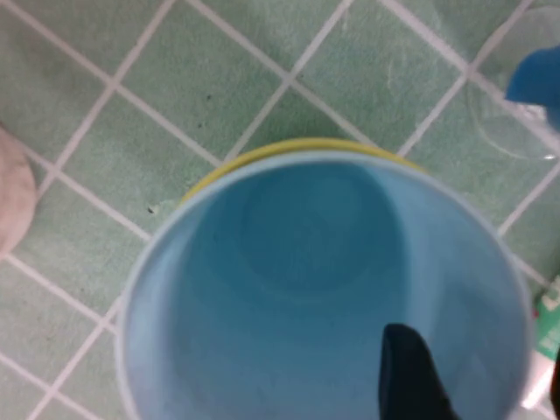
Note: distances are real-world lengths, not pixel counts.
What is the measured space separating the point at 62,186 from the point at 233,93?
0.241 feet

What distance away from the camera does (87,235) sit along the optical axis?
0.21 m

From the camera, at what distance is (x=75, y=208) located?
203mm

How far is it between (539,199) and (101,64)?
0.568ft

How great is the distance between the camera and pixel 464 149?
0.21 metres

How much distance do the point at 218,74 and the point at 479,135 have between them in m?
0.10

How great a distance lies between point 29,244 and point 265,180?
9.5 centimetres

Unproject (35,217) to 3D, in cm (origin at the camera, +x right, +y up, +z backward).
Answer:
(-9.0, 0.0, -20.2)

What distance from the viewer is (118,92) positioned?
0.19 meters

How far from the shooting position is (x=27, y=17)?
184 millimetres

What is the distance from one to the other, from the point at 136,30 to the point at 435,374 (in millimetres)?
151

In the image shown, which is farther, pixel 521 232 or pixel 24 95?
pixel 521 232

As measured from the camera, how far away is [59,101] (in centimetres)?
19.0

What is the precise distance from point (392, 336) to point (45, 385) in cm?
18.3

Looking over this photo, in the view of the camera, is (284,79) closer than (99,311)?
Yes

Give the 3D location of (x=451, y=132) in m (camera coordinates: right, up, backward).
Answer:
(0.068, 0.032, -0.205)

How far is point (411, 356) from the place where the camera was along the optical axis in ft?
0.31

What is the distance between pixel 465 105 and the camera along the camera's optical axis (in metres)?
0.20

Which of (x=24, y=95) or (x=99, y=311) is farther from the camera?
(x=99, y=311)

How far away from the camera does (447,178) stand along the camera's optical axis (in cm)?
20.9

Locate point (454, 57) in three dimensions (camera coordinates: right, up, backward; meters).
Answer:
(0.066, 0.059, -0.196)
